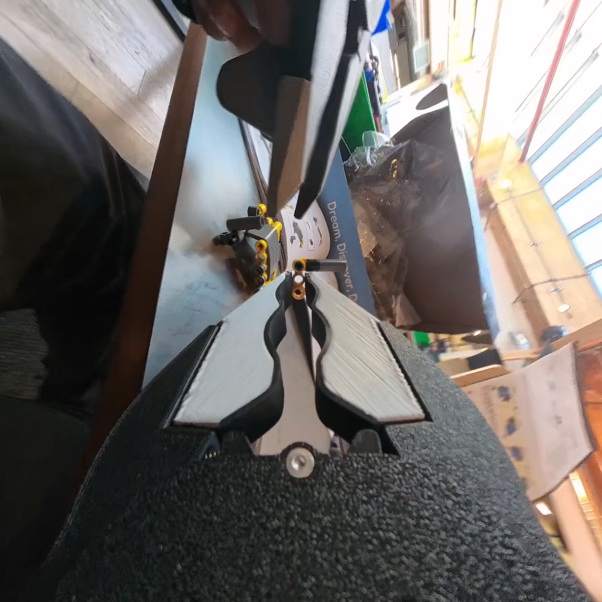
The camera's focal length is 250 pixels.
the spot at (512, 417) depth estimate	53.0 cm
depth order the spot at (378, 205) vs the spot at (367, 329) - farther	the spot at (378, 205)
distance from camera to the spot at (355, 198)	37.2 cm
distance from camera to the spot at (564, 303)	449.9 cm
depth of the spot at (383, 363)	8.0 cm
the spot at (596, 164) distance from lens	438.2 cm
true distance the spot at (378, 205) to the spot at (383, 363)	34.4 cm
